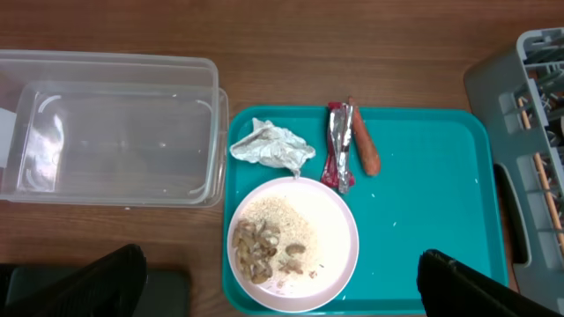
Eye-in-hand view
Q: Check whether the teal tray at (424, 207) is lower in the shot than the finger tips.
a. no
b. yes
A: a
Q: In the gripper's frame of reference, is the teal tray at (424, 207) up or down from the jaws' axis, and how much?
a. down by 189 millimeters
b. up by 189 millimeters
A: a
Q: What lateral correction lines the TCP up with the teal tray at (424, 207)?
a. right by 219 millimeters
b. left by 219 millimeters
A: a
